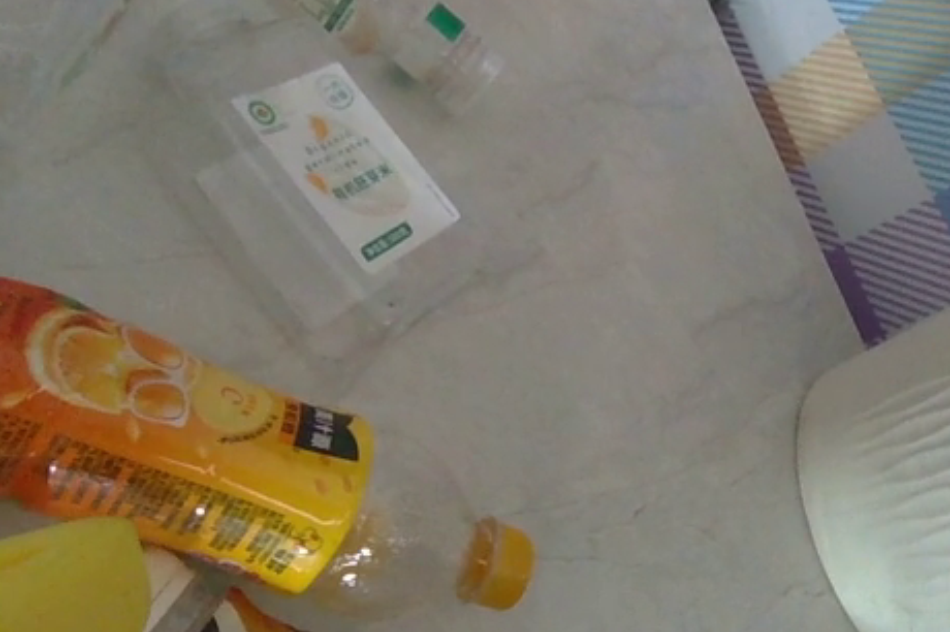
Q1. If I put my fingers on the left side of the orange cap at column 492, row 562, from the camera's view, are they between the orange cap at column 492, row 562 and the orange bottle at column 133, row 449?
(A) no (B) yes
A1. B

Q2. Which way should the gripper drift, left or right, to steer clear of the orange bottle at column 133, row 449?
(A) right (B) left
A2. A

Q3. If the image is revealed gradually from the bottom up, which of the orange bottle at column 133, row 449 or the orange cap at column 492, row 562 appears first?
(A) the orange bottle (B) the orange cap
A3. B

Q4. If a level laser beam moves downward across the image from its top, which of the orange cap at column 492, row 562 or the orange bottle at column 133, row 449 does it cross first?
(A) the orange bottle (B) the orange cap
A4. A

